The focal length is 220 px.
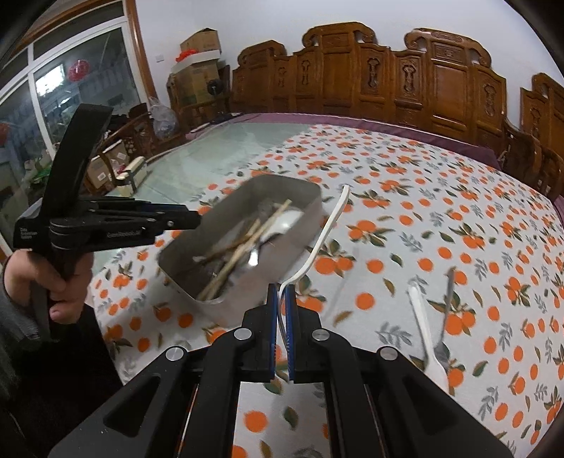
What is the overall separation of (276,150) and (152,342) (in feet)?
1.663

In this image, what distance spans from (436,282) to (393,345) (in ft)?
0.311

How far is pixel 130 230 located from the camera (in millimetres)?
121

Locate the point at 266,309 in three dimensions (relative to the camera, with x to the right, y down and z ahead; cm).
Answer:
(-0.7, 3.8, 9.7)

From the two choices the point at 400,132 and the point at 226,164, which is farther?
the point at 400,132

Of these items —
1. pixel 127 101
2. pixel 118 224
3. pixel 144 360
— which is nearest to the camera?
pixel 118 224

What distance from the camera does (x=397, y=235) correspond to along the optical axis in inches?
10.47

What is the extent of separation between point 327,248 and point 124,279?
320 millimetres

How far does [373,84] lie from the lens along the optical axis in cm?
99.7

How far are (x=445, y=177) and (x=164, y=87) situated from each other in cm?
238.5

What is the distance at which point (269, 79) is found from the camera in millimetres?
1444

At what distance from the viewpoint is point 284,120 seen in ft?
4.166

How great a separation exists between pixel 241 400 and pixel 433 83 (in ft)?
4.621

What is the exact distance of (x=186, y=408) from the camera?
0.161 ft

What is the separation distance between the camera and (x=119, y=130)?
86.5 centimetres

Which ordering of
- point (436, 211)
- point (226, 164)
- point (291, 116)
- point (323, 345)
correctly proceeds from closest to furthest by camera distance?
point (323, 345) < point (436, 211) < point (226, 164) < point (291, 116)

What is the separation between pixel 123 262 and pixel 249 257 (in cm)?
24.9

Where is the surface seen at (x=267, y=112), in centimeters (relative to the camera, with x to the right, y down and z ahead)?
(-11.4, -95.2, 159.7)

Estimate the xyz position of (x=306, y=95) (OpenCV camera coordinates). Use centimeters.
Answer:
(17.3, -93.4, 131.2)

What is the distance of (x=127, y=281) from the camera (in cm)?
27.8

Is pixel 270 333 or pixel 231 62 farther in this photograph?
pixel 231 62

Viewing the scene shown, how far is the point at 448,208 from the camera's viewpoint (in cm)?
28.7
